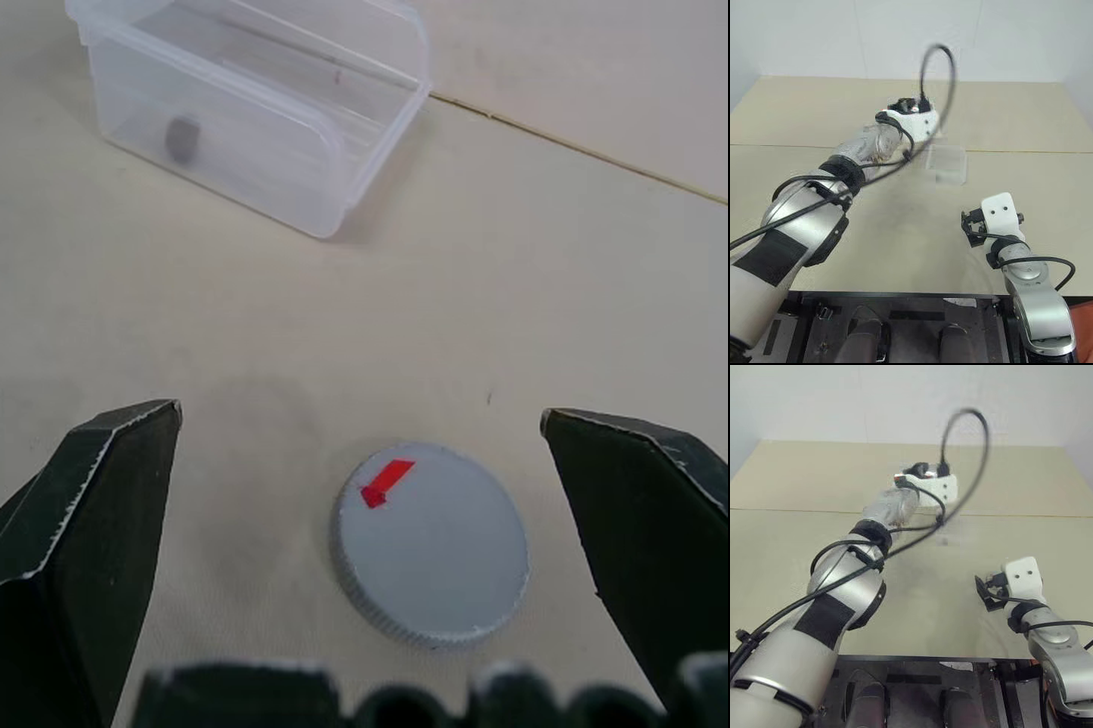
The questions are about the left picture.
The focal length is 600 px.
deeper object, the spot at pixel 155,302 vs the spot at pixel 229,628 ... the spot at pixel 155,302
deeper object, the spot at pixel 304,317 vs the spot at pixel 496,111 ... the spot at pixel 496,111
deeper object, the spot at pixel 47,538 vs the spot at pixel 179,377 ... the spot at pixel 179,377
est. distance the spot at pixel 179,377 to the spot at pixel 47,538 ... 4 in
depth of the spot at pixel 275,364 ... 7 in
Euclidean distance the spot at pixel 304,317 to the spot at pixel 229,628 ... 4 in
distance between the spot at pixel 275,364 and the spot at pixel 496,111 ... 8 in
